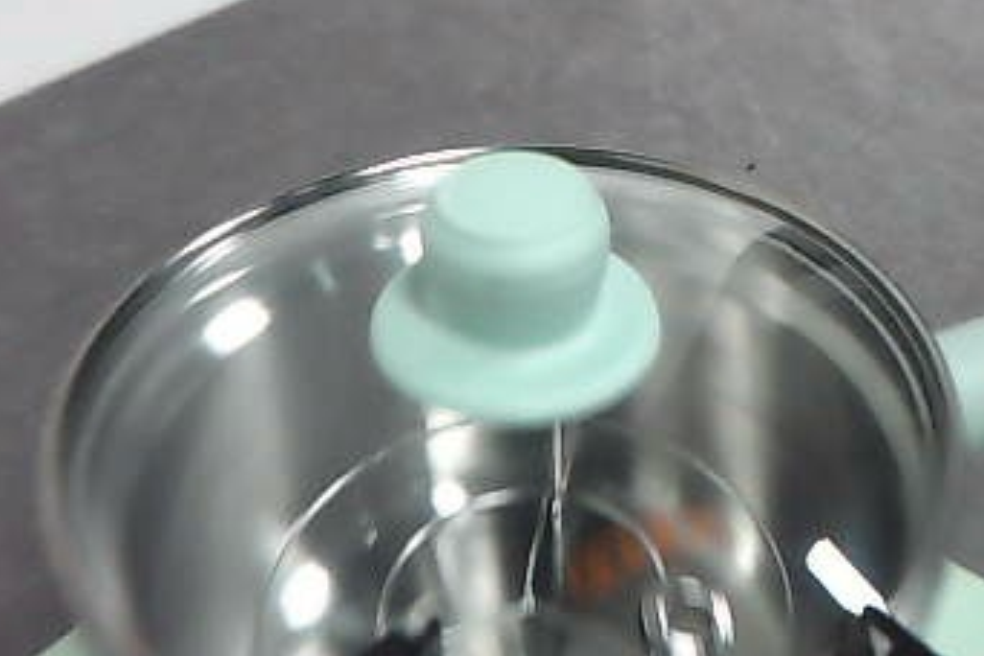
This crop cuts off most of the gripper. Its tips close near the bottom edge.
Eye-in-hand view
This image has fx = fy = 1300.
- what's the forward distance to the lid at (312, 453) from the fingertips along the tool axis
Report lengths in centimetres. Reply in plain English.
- Approx. 14.5 cm.
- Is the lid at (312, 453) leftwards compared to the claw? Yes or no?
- Yes
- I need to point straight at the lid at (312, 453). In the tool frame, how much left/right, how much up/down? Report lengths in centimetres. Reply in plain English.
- It's 7.1 cm left and 4.9 cm down.
